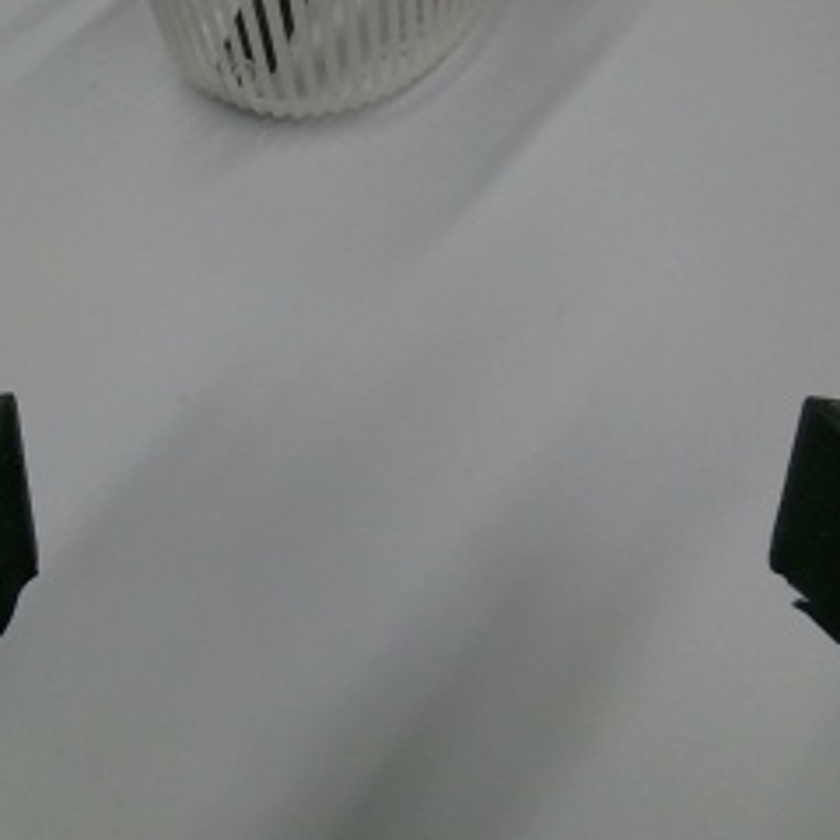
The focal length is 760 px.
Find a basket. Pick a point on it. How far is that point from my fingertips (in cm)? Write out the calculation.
Where the fingertips would meet: at (418, 433), depth ≈ 11.2 cm
Basket: at (316, 50), depth ≈ 23.0 cm
Ahead = object depth − fingertip depth = 23.0 − 11.2 = 11.8 cm
Right of the fingertips ≈ -2.0 cm
Down from the fingertips ≈ -11.4 cm
Distance = √(ahead² + right² + down²) = √(11.8² + (-2.0)² + (-11.4)²) = 16.5 cm
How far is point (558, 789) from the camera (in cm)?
16.5
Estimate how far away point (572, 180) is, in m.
0.24
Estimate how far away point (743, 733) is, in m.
0.17
